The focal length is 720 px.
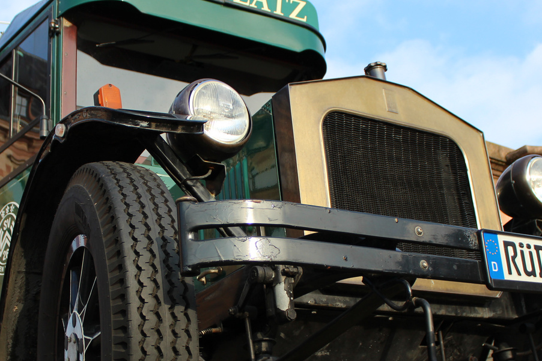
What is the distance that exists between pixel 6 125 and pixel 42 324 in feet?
4.83

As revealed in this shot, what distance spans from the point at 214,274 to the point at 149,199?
698 millimetres

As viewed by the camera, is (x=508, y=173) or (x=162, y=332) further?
(x=508, y=173)

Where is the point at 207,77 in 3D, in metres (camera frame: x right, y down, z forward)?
(-0.35, -0.57, 3.97)

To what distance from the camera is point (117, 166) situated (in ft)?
8.03

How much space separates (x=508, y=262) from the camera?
2452 mm

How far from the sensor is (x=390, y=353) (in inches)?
118

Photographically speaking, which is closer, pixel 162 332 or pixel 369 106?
pixel 162 332

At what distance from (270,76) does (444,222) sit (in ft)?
4.75

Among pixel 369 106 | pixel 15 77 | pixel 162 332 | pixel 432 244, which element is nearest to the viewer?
pixel 162 332

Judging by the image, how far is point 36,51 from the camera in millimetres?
3701

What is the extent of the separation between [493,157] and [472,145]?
211 inches

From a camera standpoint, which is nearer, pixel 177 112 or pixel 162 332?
pixel 162 332

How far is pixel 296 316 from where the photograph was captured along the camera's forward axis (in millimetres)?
2579

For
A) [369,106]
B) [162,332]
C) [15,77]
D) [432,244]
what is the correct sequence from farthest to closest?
1. [15,77]
2. [369,106]
3. [432,244]
4. [162,332]

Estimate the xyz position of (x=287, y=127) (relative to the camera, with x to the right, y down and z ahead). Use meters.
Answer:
(0.06, -0.21, 2.91)

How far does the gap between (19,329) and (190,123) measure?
1333 millimetres

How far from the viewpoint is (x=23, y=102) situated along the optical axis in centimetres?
368

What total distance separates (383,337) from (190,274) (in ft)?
3.89

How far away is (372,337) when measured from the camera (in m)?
2.92

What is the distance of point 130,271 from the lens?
2.06m

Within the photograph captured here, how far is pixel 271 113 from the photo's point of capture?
3.03 m

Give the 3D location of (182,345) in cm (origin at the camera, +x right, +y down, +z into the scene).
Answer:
(-25, 47, 201)
